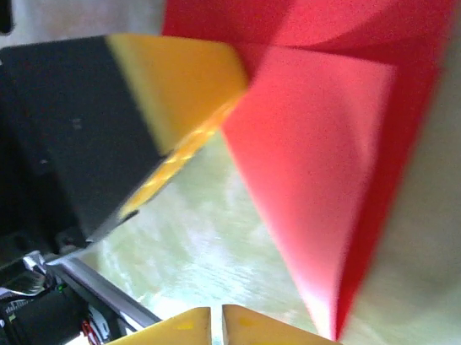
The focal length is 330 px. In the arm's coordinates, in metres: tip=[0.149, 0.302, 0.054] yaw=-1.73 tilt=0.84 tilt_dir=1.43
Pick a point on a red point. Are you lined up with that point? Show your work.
Red point: pixel (317, 158)
Where the gripper would land if it went straight down: (304, 256)
Error right in the image: about 0.001 m
Error up in the image: about 0.038 m
Image right, in the arm's axes = (cos(yaw), sin(yaw)) = (cos(-1.73), sin(-1.73)) = (-0.159, -0.987)
Image up, in the arm's axes = (-sin(yaw), cos(yaw)) = (0.987, -0.159)
Move = error right * image right + error up * image up = 0.001 * (-0.159, -0.987) + 0.038 * (0.987, -0.159) = (0.037, -0.007) m
Target = tip + move = (0.149, 0.302) + (0.037, -0.007) = (0.186, 0.295) m
Distance to move = sqrt(0.037^2 + (-0.007)^2) = 0.038 m
Lined up (within 0.02 m)? 0.038 >= 0.02, so no
